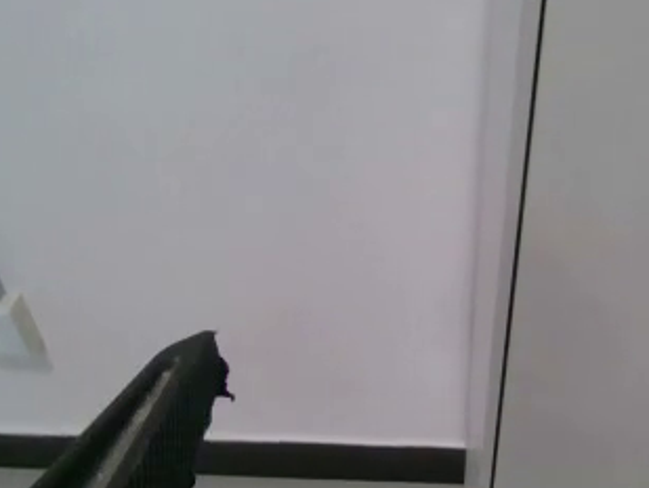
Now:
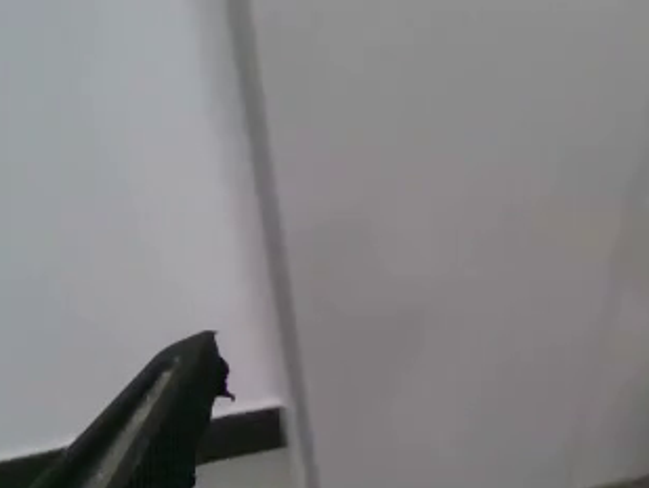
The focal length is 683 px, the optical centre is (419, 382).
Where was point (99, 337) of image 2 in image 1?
[341, 366]
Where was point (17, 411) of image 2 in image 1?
[265, 408]
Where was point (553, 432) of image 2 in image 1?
out of view
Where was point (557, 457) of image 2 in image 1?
out of view
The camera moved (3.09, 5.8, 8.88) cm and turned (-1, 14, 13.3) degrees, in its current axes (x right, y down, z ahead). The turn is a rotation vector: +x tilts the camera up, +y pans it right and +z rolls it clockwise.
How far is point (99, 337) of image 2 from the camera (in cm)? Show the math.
In image 1: (341, 366)
Lens distortion: small
Without the rotation = (341, 366) rotated by (1, -14, -13.3) degrees = (162, 392)
Parallax in x = 162 - 99 = 63 px
Pixels from centre = 162 - 419 = -257 px
Depth = (focal length * move right - pixels from centre * move ahead) / parallax = (683 * 3.09 - (-257) * 8.88) / 63 = (2110.47 - (-2282.16)) / 63 = 4392.63 / 63 = 69.7 cm
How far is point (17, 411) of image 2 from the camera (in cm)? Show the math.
In image 1: (265, 408)
Lens distortion: small
Without the rotation = (265, 408) rotated by (1, -14, -13.3) degrees = (87, 456)
Parallax in x = 87 - 17 = 70 px
Pixels from centre = 87 - 419 = -332 px
Depth = (focal length * move right - pixels from centre * move ahead) / parallax = (683 * 3.09 - (-332) * 8.88) / 70 = (2110.47 - (-2948.16)) / 70 = 5058.63 / 70 = 72.3 cm
